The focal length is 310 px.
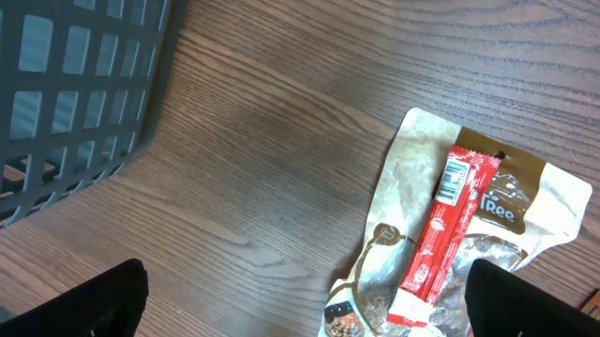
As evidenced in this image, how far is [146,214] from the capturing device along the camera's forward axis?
32.8 centimetres

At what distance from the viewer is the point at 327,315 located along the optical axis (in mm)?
281

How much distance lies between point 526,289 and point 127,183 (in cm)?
34.9

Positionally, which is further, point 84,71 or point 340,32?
point 340,32

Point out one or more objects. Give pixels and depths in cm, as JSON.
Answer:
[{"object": "red bar", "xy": [445, 225], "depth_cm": 22.9}]

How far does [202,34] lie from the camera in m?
0.271

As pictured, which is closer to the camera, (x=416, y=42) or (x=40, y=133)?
(x=40, y=133)

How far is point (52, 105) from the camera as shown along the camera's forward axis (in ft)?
0.527

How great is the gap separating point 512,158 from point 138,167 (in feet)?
1.130

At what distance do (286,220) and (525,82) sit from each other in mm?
229

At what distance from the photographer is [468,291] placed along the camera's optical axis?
8.5cm

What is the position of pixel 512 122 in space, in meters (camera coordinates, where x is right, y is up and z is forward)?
(0.167, 0.037, 0.238)

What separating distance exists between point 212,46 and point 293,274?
232 mm

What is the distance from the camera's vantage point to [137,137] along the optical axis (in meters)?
0.263

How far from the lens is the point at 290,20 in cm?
25.4

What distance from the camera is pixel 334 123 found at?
266 mm

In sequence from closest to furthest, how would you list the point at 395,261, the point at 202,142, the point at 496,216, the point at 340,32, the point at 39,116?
the point at 39,116, the point at 496,216, the point at 340,32, the point at 395,261, the point at 202,142

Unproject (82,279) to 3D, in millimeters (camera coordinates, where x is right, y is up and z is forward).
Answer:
(-267, -135, 368)
